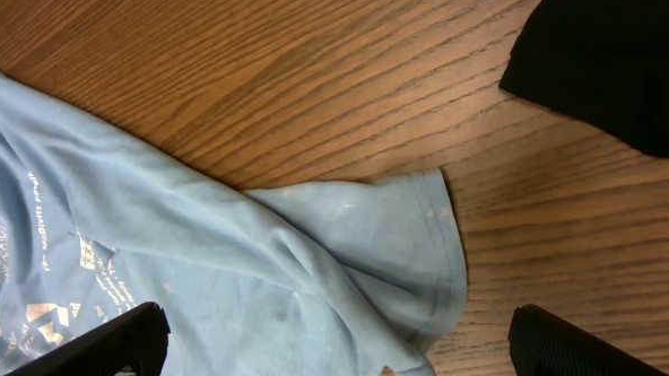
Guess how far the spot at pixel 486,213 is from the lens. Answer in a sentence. The image puts the spot at pixel 486,213 at a depth of 19.2 centimetres.
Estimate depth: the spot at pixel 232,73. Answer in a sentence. The estimated depth of the spot at pixel 232,73 from the camera is 23.7 centimetres.
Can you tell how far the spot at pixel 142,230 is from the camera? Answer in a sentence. In camera coordinates, the spot at pixel 142,230 has a depth of 28.5 centimetres.
